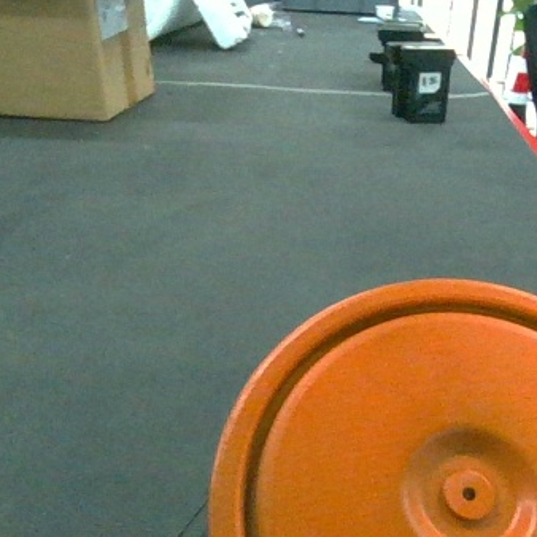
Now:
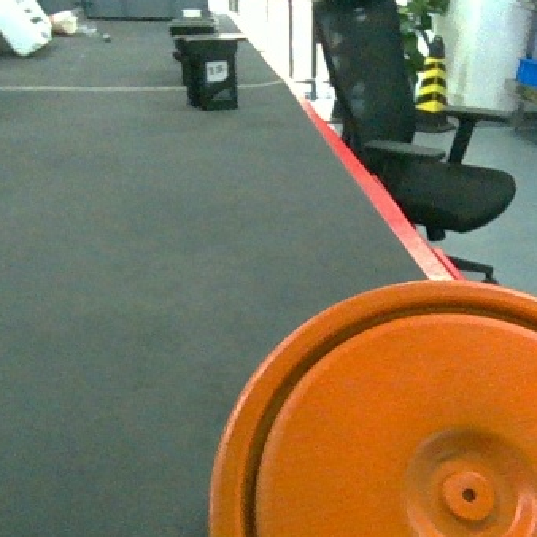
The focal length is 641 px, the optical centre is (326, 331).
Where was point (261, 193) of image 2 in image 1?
[485, 229]
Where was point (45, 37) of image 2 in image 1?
[245, 31]
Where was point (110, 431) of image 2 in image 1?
hidden
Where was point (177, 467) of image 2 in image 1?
out of view
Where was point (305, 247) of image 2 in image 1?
out of view
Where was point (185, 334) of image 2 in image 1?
hidden
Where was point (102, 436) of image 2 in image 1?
out of view
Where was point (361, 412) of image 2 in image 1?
moved
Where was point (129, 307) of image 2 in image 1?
hidden
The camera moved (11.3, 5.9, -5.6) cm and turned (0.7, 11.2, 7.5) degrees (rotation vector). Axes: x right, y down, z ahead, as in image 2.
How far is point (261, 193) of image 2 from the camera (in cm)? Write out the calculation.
In image 1: (485, 229)
Lens distortion: small
Corrected for the turn = (485, 229) rotated by (-0.7, -11.2, -7.5) degrees = (343, 228)
Disparity in x = 343 − 261 = 82 px
Pixels from centre = 343 − 326 = 17 px
Depth = (focal length × move right − pixels from centre × move ahead) / disparity = (641 × 11.3 − 17 × (-5.6)) / 82 = (7243.3 − (-95.2)) / 82 = 7338.5 / 82 = 89.5 cm
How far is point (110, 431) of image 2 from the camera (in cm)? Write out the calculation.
In image 1: hidden, so can't triangulate
Depth by eye ≈ 44.3 cm
